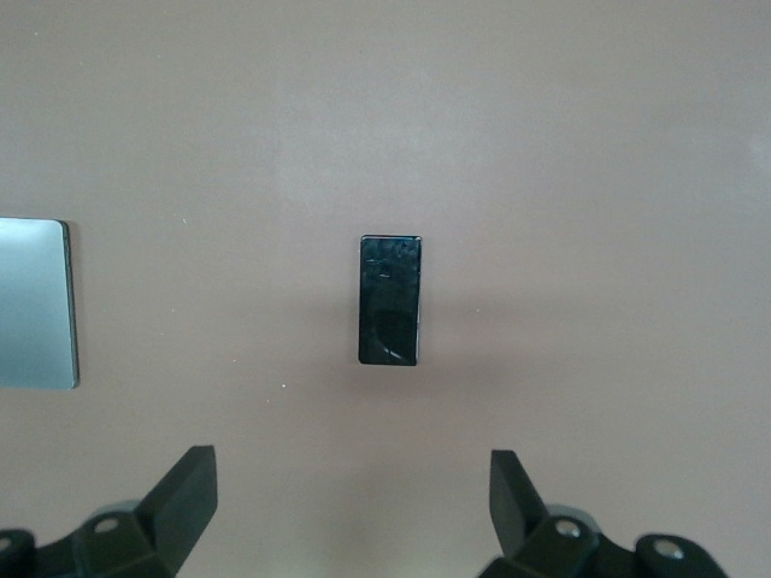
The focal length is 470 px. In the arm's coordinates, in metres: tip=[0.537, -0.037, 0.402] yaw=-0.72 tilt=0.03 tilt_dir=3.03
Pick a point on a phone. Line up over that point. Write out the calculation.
Phone: at (389, 276)
Spot straight below the gripper: (383, 297)
Error right in the picture ≈ 0.007 m
Error up in the picture ≈ 0.025 m
Picture right, in the arm's axes = (cos(yaw), sin(yaw)) = (cos(-0.72), sin(-0.72)) = (0.752, -0.659)
Picture up, in the arm's axes = (-sin(yaw), cos(yaw)) = (0.659, 0.752)
Move = error right × picture right + error up × picture up = 0.007 × (0.752, -0.659) + 0.025 × (0.659, 0.752) = (0.022, 0.014) m
Goal = tip + move = (0.537, -0.037) + (0.022, 0.014) = (0.559, -0.023) m
Distance to move = √(0.022² + 0.014²) = 0.026 m
Lined up before the move (within 0.02 m)? 0.026 ≥ 0.02, so no
